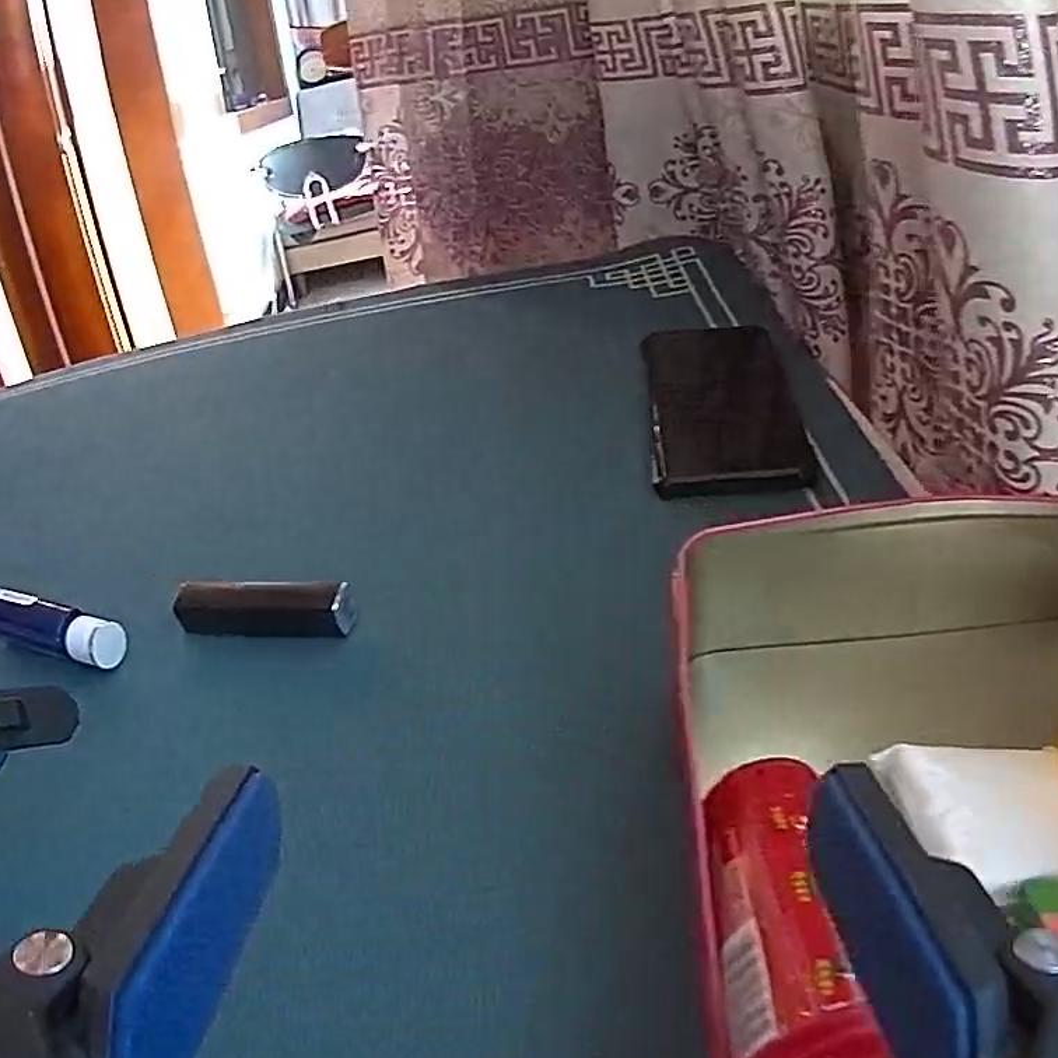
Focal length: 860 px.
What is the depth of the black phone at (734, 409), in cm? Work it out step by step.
Physical span ≈ 7.7 cm
Edges: (650, 418), (797, 404)
Apparent span = √((797 - 650)² + (418 - 404)²) = 148 px
Depth = focal length × physical span / apparent span = 860 × 7.7 / 148 = 44.7 cm
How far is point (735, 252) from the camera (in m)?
0.612
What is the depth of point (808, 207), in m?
0.418
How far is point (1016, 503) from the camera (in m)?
0.263
